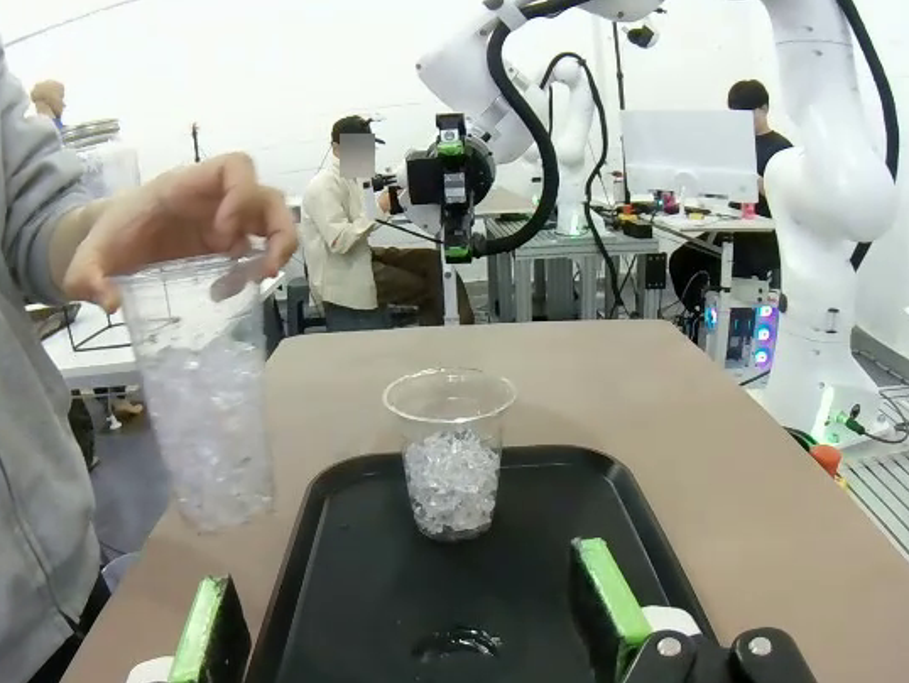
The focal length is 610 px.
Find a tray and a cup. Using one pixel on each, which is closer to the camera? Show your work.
Tray: pixel (411, 655), depth ~ 33.6 cm
Cup: pixel (438, 469), depth ~ 40.5 cm
Compare the depths: 33.6 < 40.5
Answer: tray
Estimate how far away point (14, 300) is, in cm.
44.3
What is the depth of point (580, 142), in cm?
217.4
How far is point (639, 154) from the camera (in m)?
2.394
